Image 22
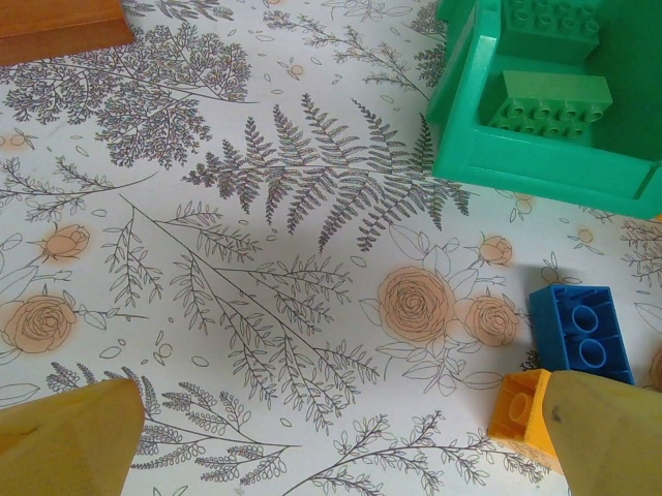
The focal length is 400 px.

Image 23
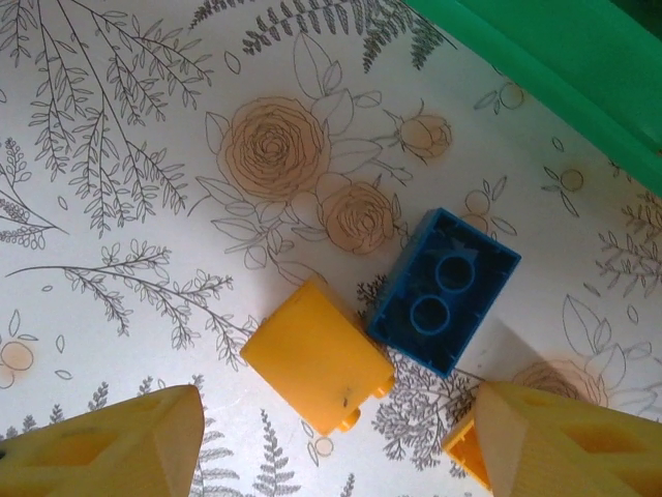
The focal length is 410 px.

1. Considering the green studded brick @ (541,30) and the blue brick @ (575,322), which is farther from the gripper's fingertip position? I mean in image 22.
The green studded brick
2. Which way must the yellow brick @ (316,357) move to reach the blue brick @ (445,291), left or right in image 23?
Right
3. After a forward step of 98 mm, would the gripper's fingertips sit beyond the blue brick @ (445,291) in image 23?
Yes
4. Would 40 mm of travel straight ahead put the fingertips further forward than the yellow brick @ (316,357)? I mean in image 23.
Yes
